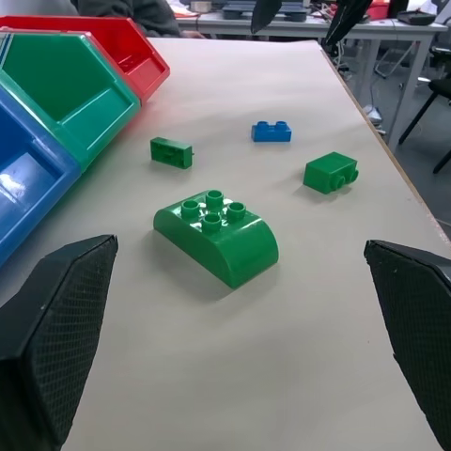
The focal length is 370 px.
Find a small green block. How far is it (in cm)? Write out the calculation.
Location: (332, 171)
Opposite edges: (305, 184), (355, 161)
Span in the image = √((355 - 305)² + (184 - 161)²) = 55 px
True span ≈ 3.6 cm
Depth = focal length × true span / span in the image = 370 × 3.6 / 55 = 24.2 cm
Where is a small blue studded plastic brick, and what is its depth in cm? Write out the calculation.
Location: (263, 132)
Opposite edges: (252, 131), (290, 131)
Span in the image = 290 - 252 = 38 px
True span ≈ 3.2 cm
Depth = focal length × true span / span in the image = 370 × 3.2 / 38 = 31.2 cm
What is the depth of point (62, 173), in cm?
18.6
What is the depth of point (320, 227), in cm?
21.2
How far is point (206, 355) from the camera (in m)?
0.141
